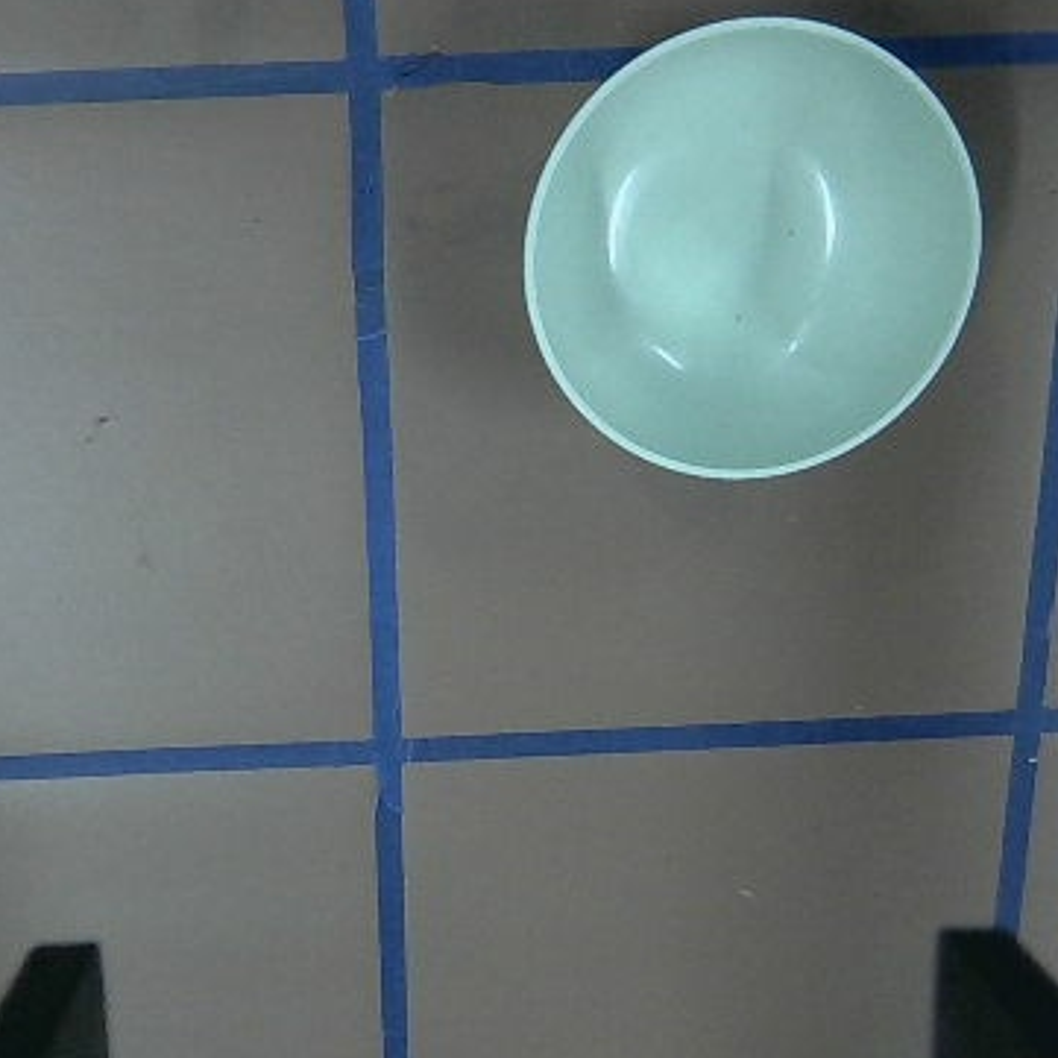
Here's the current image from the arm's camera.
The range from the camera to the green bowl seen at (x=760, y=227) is 45.1 centimeters.
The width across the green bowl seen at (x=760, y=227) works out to 13.5 centimeters.
